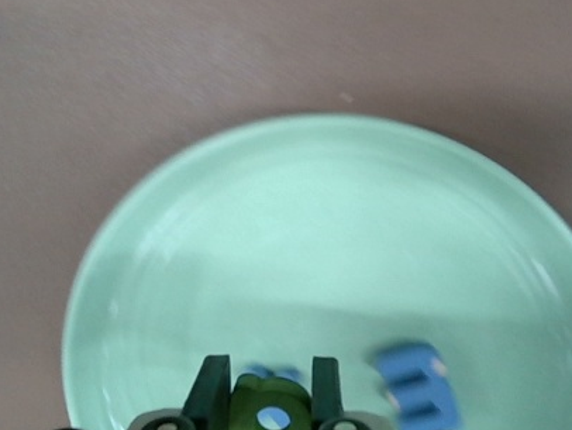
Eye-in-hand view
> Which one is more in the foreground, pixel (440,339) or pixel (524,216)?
pixel (524,216)
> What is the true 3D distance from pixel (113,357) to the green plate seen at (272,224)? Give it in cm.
8.2 cm
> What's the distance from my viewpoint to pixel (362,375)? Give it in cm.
21.3 cm
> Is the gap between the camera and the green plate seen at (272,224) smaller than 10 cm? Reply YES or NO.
NO
